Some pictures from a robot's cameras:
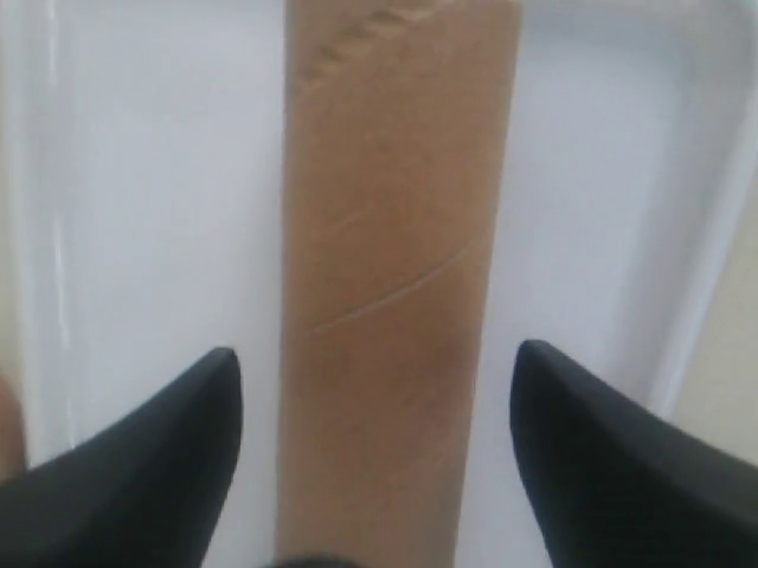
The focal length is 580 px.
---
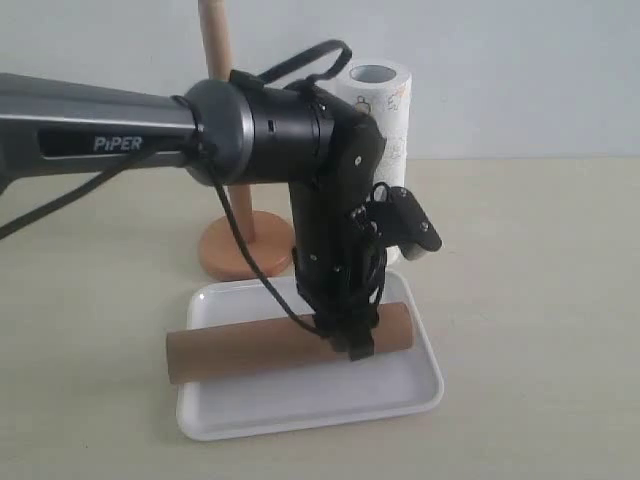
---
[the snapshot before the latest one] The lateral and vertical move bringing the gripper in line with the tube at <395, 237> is 0.002 m to the right and 0.037 m up.
